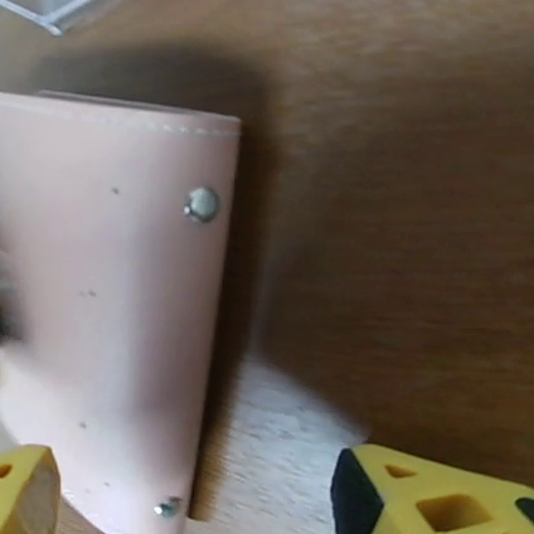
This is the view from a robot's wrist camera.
Query: left or right for the card holder at (98, 280)
Return JSON.
Result: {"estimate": "left"}
Query: camera image wise should i go up or down to be aiming at the card holder at (98, 280)
Return JSON.
Result: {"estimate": "up"}
Query: How far ahead along the tool axis is the card holder at (98, 280) from the TCP? I need it in cm. Return JSON.
Result: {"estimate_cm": 2.9}
